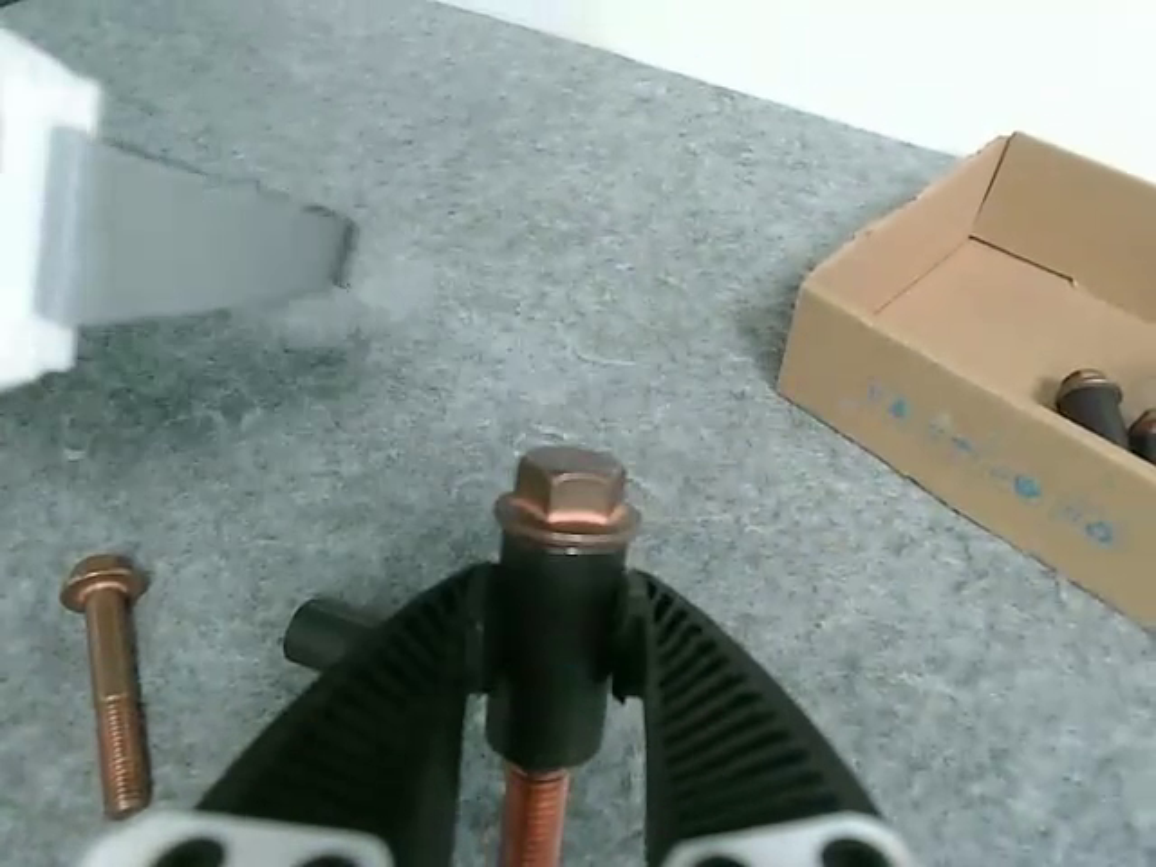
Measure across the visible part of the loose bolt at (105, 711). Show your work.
Physical size ≈ 7.4 cm
Opposite edges: (103, 555), (108, 817)
Apparent size = √((108 - 103)² + (817 - 555)²) = 262 px
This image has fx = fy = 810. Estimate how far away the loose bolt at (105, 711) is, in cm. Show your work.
Depth = focal length · physical size / apparent size = 810 · 7.4 / 262 = 22.9 cm
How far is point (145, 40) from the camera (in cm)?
51.0
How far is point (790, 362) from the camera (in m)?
0.290
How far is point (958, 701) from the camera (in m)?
0.223
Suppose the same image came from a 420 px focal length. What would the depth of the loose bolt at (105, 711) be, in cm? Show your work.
Depth = focal length · physical size / apparent size = 420 · 7.4 / 262 = 11.9 cm
